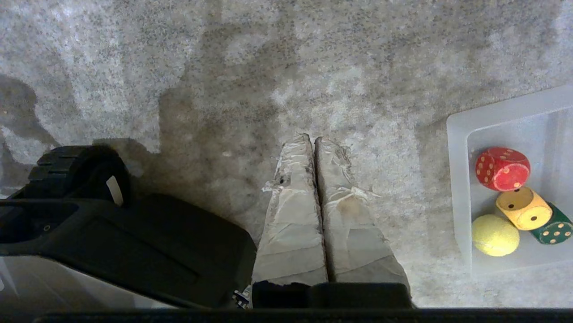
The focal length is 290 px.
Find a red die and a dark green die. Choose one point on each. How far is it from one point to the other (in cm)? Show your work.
Red die: pixel (502, 168), depth ≈ 40.4 cm
Dark green die: pixel (553, 228), depth ≈ 43.1 cm
Gap in the image plane ≈ 13.1 cm
Depth gap = 43.1 − 40.4 = 2.7 cm
Straight-line distance = √(gap in the image plane² + depth gap²) = √(13.1² + 2.7²) = 13.4 cm
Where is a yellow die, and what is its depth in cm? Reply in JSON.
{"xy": [523, 208], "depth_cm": 41.9}
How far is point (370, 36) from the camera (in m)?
0.37
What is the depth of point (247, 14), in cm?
36.1
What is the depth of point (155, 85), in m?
0.41
